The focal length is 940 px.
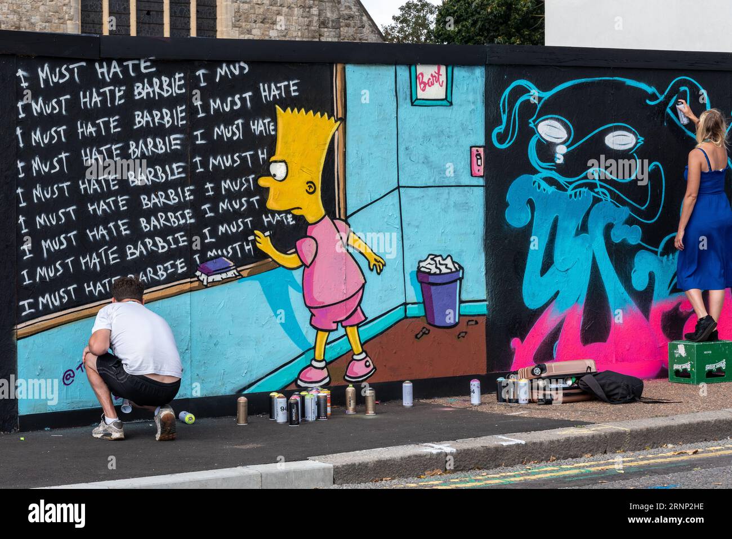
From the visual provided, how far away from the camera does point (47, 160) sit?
749 cm

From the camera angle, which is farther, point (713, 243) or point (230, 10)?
point (230, 10)

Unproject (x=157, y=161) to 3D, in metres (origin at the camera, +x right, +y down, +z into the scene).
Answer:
(-1.73, -0.90, 7.82)

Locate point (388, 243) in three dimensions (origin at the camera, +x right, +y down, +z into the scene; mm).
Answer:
(204, -243, 8664)

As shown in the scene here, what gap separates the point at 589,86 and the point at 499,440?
168 inches

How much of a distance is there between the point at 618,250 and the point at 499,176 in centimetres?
153

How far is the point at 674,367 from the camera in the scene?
9.43m

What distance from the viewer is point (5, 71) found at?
7.33 metres

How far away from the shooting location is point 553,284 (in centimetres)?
927

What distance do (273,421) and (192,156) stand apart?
91.3 inches

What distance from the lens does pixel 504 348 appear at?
357 inches

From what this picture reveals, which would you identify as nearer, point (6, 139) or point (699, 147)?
point (6, 139)

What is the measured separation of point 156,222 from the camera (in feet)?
25.7

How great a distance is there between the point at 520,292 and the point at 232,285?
2838 millimetres

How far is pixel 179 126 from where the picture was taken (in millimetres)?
7902

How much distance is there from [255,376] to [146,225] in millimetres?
1603

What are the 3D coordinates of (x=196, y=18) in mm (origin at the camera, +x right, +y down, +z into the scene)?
(-5299, -7847, 29562)

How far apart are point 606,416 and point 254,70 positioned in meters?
4.14

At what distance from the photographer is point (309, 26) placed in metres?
30.4

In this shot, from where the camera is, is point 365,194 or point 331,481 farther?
point 365,194

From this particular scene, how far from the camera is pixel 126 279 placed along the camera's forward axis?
734 cm
